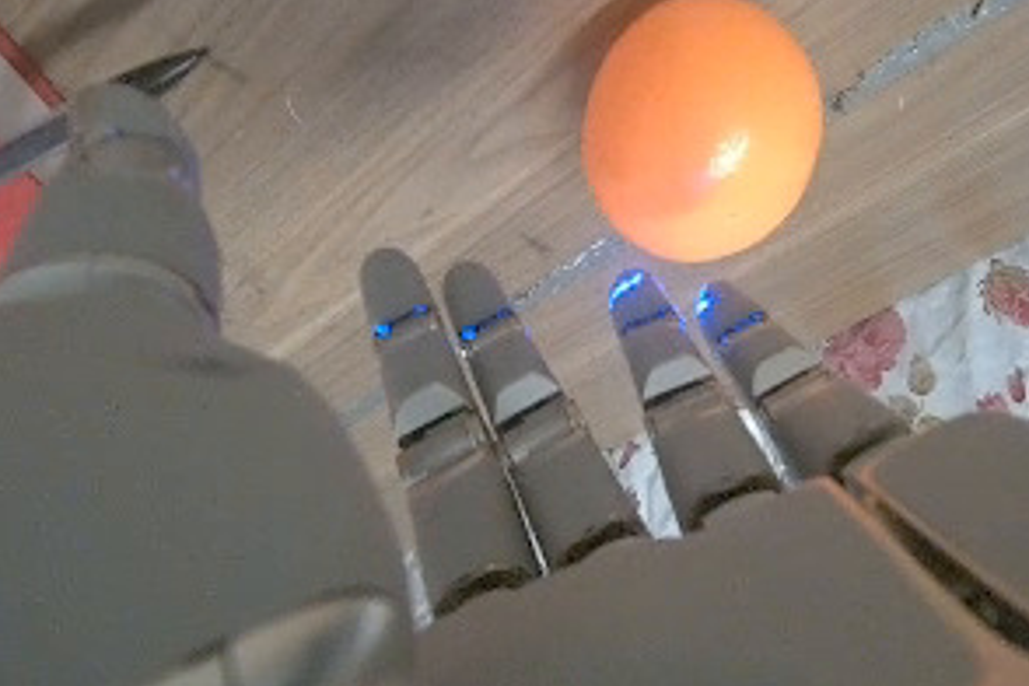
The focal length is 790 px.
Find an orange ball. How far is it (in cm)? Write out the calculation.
Pixel: (705, 117)
Edge pixels: (615, 42), (785, 213)
Span in pixels = sqrt((785 - 615)^2 + (213 - 42)^2) = 241 px
True span: about 7.0 cm
Depth = focal length * true span / span in pixels = 790 * 7.0 / 241 = 22.9 cm
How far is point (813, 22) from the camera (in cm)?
28.0
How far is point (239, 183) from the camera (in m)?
0.27
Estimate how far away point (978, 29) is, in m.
0.31
